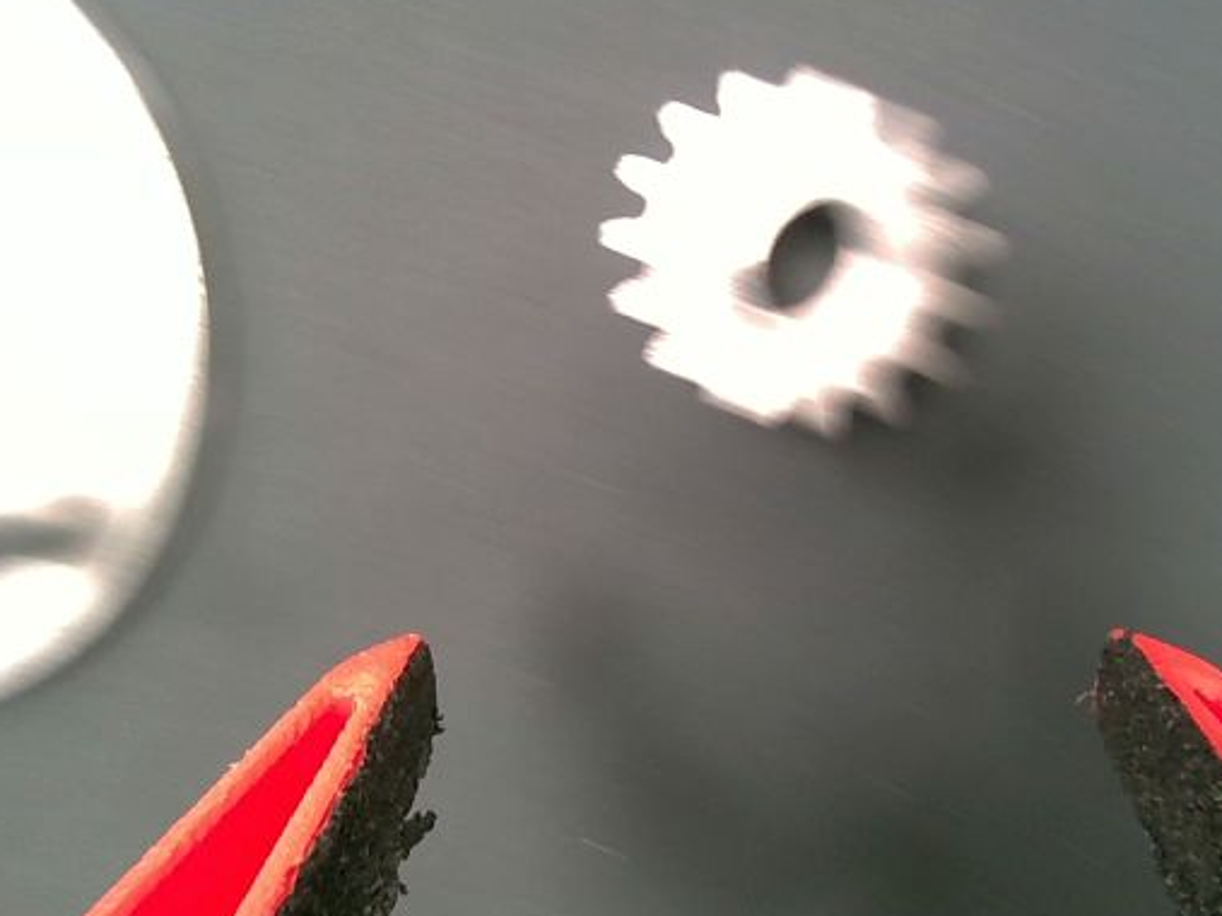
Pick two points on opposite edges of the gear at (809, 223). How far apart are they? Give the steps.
Physical size ≈ 4.1 cm
Edges: (730, 407), (865, 93)
Size in the image = √((865 − 730)² + (407 − 93)²) = 342 px
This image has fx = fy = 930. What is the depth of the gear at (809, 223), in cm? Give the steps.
Depth = focal length × physical size / size in the image = 930 × 4.1 / 342 = 11.1 cm
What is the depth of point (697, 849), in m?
0.150
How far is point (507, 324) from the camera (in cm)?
14.0
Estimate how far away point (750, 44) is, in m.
0.131
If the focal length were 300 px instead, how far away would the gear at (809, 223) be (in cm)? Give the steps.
Depth = focal length × physical size / size in the image = 300 × 4.1 / 342 = 3.6 cm
